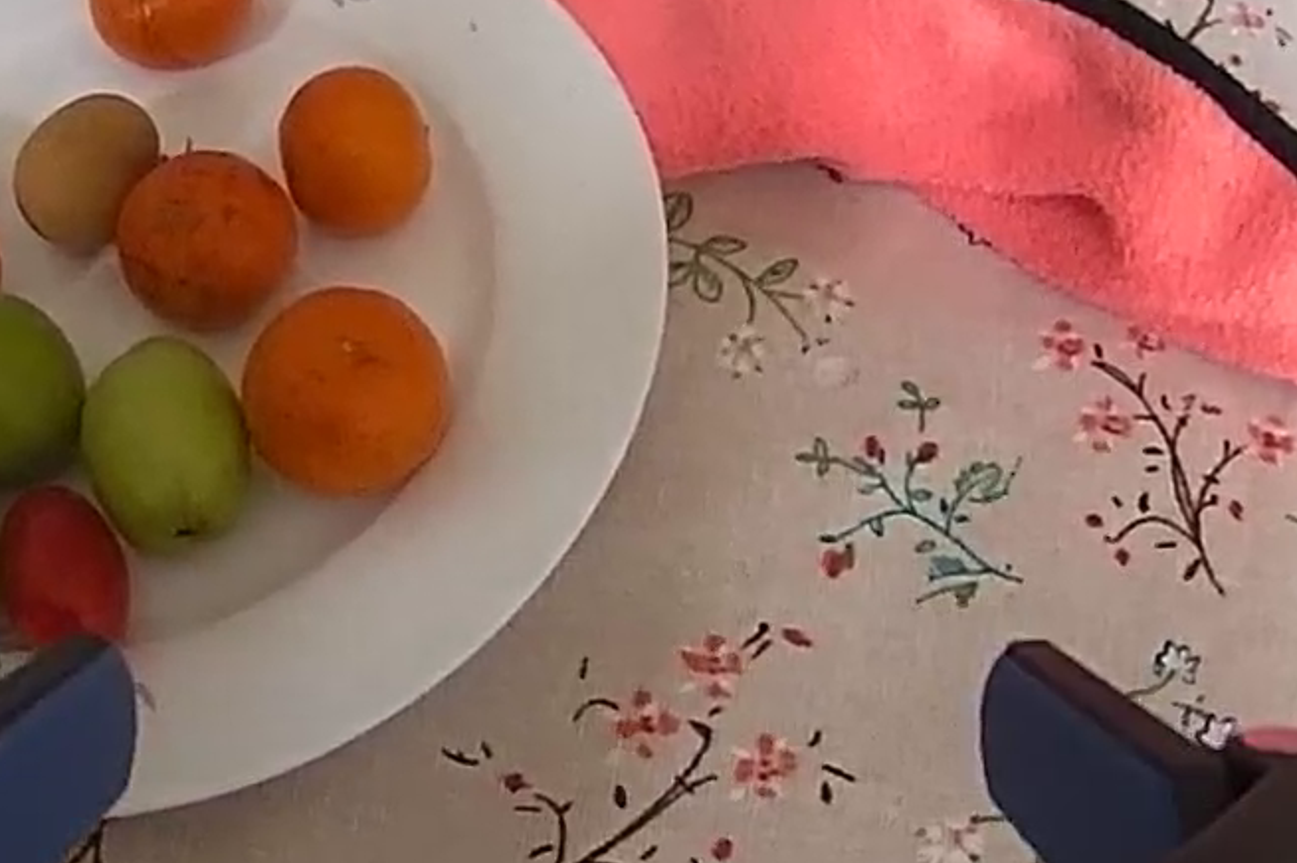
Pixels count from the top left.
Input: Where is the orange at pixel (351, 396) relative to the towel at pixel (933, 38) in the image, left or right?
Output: Left
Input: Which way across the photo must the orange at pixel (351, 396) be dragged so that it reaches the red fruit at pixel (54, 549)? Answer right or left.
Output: Left
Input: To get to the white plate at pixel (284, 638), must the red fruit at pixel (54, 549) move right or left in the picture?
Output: Right
